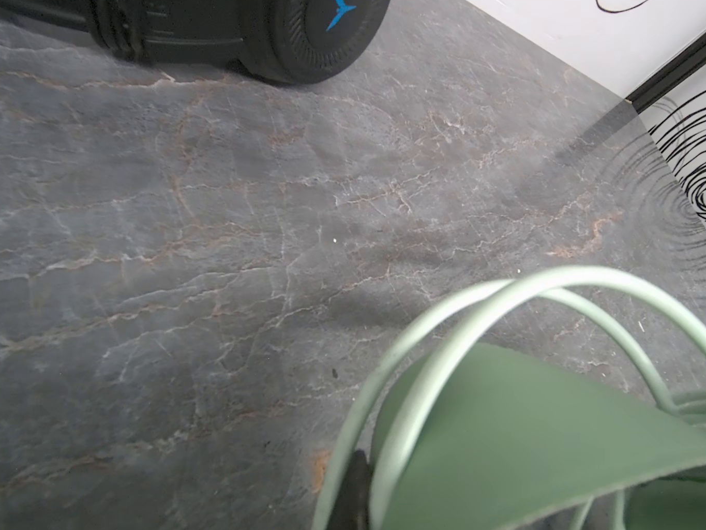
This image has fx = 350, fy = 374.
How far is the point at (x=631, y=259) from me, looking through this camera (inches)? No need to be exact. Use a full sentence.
The distance between the lens and the point at (x=631, y=259) is 13 in.
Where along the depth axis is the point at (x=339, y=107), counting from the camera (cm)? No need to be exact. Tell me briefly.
The depth of the point at (x=339, y=107) is 22 cm.
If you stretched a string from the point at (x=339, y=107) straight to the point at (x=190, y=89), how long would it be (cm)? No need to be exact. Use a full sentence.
The Euclidean distance from the point at (x=339, y=107) to the point at (x=190, y=89) measures 8 cm.
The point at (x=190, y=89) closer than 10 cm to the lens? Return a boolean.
false
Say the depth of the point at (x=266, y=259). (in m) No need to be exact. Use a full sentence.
From the viewpoint of this photo, the point at (x=266, y=259) is 0.15 m away.
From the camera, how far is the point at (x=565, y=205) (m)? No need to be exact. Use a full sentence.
The range from the camera to the point at (x=565, y=205) is 0.30 m.
